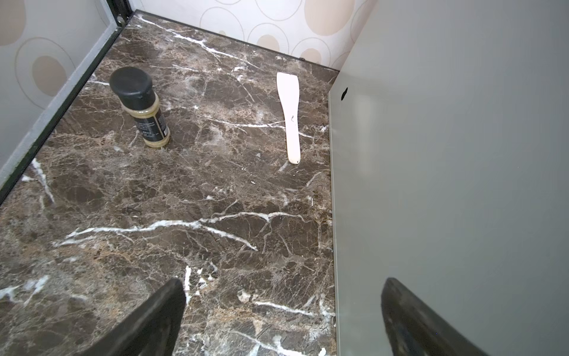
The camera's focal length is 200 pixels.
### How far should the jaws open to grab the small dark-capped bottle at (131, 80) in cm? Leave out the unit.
3.8

